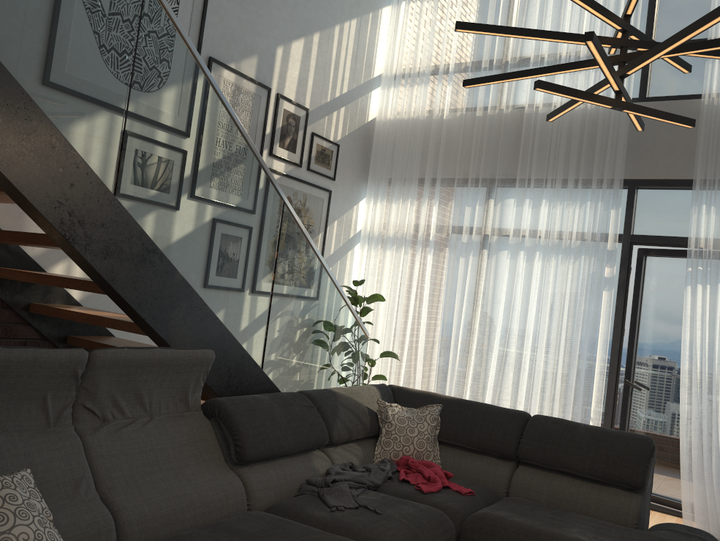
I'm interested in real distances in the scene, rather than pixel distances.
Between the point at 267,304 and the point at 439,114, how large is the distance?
10.2ft

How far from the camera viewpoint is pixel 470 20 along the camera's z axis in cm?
587

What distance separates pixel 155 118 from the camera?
2735 millimetres

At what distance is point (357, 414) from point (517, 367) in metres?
2.08

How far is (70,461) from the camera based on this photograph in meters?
2.22

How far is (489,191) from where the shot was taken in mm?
5656

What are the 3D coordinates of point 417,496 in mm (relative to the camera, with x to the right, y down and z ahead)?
(269, 1065, 3063)

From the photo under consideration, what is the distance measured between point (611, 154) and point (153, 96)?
3629 mm

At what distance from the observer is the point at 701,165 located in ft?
15.3

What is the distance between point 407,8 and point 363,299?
280 centimetres

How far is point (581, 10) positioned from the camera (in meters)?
5.29

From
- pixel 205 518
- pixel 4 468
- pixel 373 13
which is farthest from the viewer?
pixel 373 13

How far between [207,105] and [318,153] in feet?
8.72

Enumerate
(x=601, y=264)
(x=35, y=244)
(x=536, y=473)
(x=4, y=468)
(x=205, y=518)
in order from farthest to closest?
(x=601, y=264) > (x=536, y=473) > (x=35, y=244) > (x=205, y=518) > (x=4, y=468)

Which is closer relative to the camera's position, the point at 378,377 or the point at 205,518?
the point at 205,518

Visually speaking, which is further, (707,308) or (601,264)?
(601,264)

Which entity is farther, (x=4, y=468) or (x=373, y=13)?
(x=373, y=13)

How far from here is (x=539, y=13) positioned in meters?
5.46

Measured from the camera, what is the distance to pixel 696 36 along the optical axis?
5.07 meters

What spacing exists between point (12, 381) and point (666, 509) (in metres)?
4.68

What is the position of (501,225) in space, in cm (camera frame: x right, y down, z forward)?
(121, -38, 556)

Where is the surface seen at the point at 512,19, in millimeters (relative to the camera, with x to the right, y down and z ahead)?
(1345, -2217, 5725)

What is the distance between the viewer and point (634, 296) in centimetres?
525
